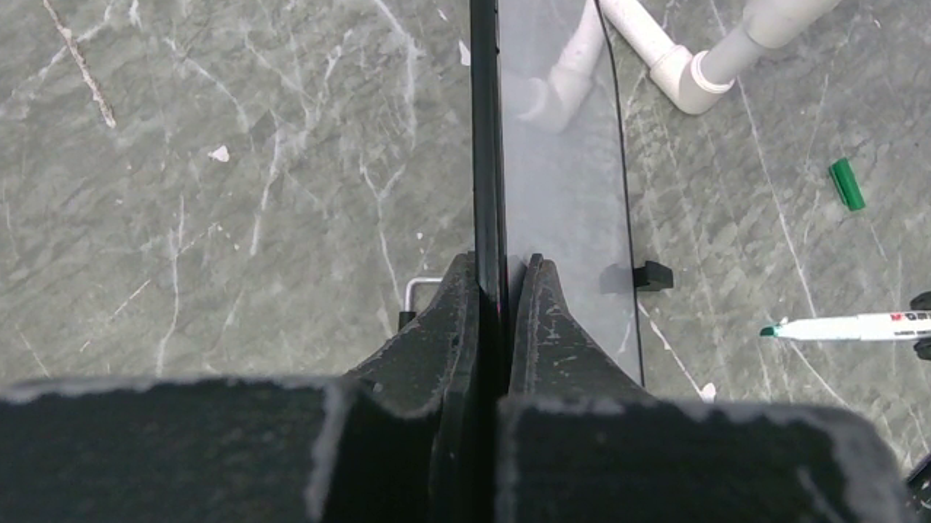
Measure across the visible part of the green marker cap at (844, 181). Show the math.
Physical span ≈ 4.0 cm
Endpoints: (835, 162), (859, 209)
Span in the image = √((859 - 835)² + (209 - 162)²) = 53 px
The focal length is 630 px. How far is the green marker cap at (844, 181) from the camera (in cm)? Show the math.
Distance from the camera = focal length × physical span / span in the image = 630 × 4.0 / 53 = 47.5 cm
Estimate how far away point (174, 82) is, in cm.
40.6
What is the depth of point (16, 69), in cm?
38.8
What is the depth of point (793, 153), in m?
0.492
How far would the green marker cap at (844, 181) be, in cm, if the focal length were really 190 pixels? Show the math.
Distance from the camera = focal length × physical span / span in the image = 190 × 4.0 / 53 = 14.3 cm
